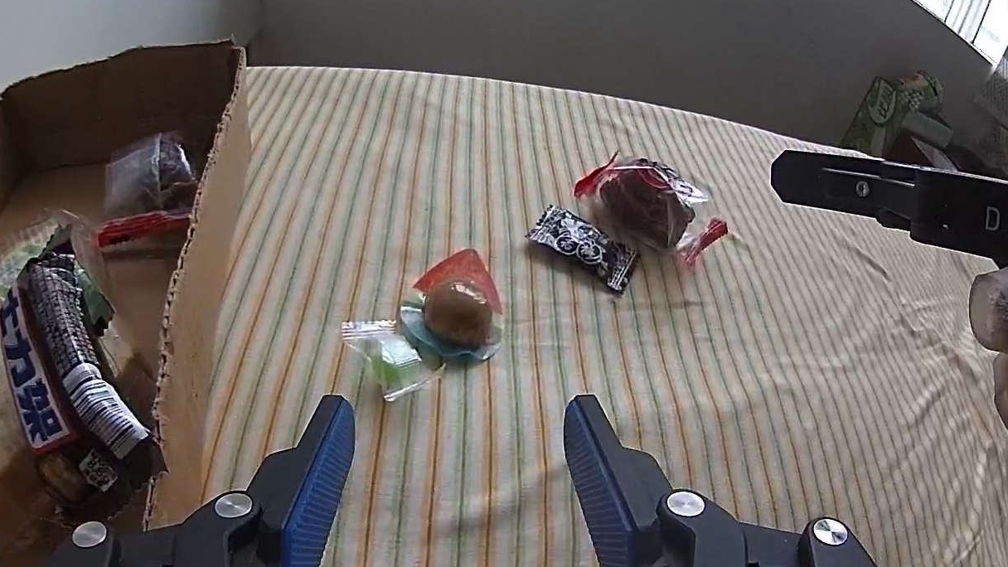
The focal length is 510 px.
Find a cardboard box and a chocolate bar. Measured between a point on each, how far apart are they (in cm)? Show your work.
Cardboard box: at (34, 148), depth ≈ 21.7 cm
Chocolate bar: at (559, 230), depth ≈ 23.3 cm
Gap in the image plane ≈ 30.2 cm
Depth gap = 23.3 - 21.7 = 1.6 cm
Total distance = sqrt(gap in the image plane^2 + depth gap^2) = sqrt(30.2^2 + 1.6^2) = 30.2 cm
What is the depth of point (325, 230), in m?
0.225
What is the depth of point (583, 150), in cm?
29.3
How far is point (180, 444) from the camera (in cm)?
11.0
